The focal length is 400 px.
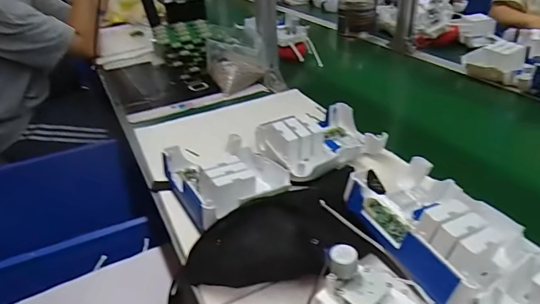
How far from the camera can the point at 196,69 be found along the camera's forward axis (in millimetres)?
1033

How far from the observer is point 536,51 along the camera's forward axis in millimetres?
1048

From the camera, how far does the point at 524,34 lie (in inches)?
42.43

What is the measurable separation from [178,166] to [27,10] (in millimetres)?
801

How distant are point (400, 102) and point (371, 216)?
2.963 ft

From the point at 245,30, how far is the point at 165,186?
18.96 inches

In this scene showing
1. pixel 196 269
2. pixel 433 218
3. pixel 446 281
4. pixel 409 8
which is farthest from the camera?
pixel 409 8

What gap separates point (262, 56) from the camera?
37.35 inches

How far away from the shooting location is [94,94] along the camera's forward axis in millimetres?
1569

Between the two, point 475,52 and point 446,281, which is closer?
point 446,281

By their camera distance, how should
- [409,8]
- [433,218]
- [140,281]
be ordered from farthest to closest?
[409,8] → [140,281] → [433,218]

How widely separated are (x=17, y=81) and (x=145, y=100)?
1.885ft

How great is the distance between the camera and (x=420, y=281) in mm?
421

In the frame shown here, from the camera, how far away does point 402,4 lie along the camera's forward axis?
3.674 feet

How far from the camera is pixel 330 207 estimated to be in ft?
1.624

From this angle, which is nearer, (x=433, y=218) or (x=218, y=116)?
(x=433, y=218)

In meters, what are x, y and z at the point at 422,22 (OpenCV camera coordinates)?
(0.472, -0.400, 1.230)

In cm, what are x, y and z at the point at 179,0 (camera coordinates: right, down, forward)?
(-28.3, -47.1, 123.5)

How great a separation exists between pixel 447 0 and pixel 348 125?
84.9 cm

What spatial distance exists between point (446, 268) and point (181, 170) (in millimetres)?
419

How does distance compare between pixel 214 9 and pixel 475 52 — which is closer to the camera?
pixel 475 52

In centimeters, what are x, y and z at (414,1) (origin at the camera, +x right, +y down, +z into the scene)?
(39.6, -41.4, 109.4)

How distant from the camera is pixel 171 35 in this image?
1.032 m
